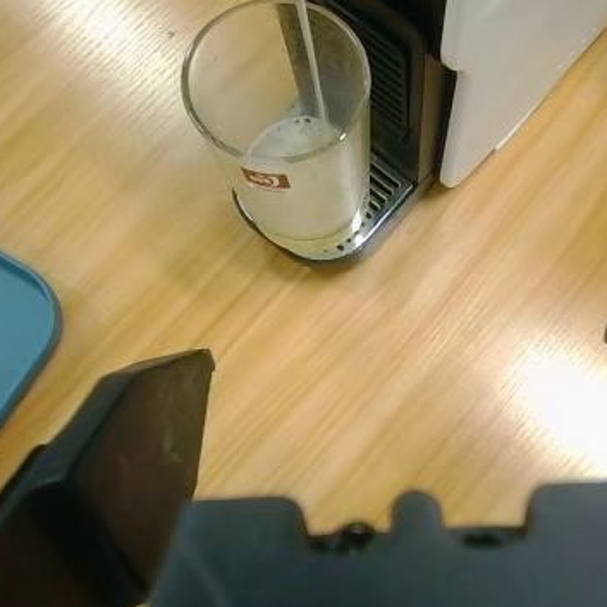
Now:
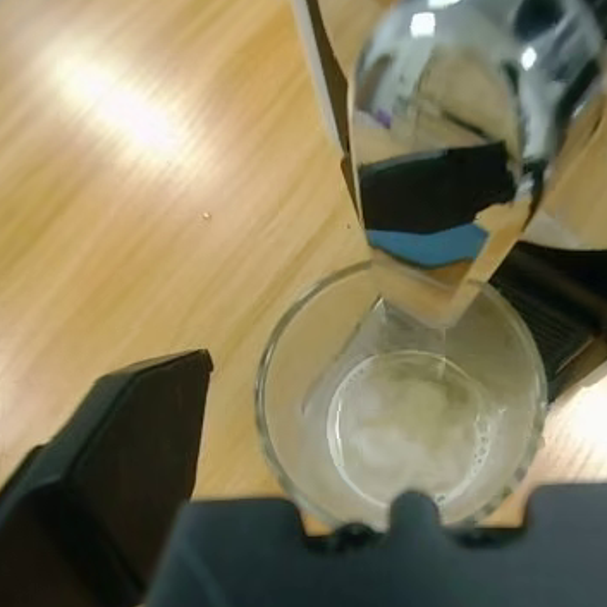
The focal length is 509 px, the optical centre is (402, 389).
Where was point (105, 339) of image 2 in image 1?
[79, 118]
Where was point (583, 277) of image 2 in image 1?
[389, 10]
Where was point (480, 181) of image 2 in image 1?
out of view
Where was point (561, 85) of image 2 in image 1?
out of view
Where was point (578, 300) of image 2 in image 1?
[390, 32]
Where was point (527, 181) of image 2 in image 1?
out of view
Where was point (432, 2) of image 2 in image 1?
out of view
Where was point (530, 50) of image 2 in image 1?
out of view
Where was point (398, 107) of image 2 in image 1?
out of view
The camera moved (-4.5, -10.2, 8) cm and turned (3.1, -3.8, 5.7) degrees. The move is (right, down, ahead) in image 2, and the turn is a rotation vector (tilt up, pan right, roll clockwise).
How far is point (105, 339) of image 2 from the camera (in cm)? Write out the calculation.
Match in image 1: (79, 118)
Lens distortion: small
With the camera's turn undone = (79, 118) rotated by (-3.1, 3.8, -5.7) degrees = (110, 191)
Shift in y = 191 − 339 = -148 px
Pixels from centre = 191 − 389 = -198 px
Depth = (focal length × move down − pixels from centre × move ahead) ÷ shift = (509 × (-10.2) − (-198) × 8) ÷ (-148) = (-5191.8 − (-1584)) ÷ (-148) = -3607.8 ÷ (-148) = 24.4 cm
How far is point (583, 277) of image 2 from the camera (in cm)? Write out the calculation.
Match in image 1: (389, 10)
Lens distortion: small
With the camera's turn undone = (389, 10) rotated by (-3.1, 3.8, -5.7) degrees = (388, 53)
Shift in y = 53 − 277 = -224 px
Pixels from centre = 53 − 389 = -336 px
Depth = (focal length × move down − pixels from centre × move ahead) ÷ shift = (509 × (-10.2) − (-336) × 8) ÷ (-224) = (-5191.8 − (-2688)) ÷ (-224) = -2503.8 ÷ (-224) = 11.2 cm
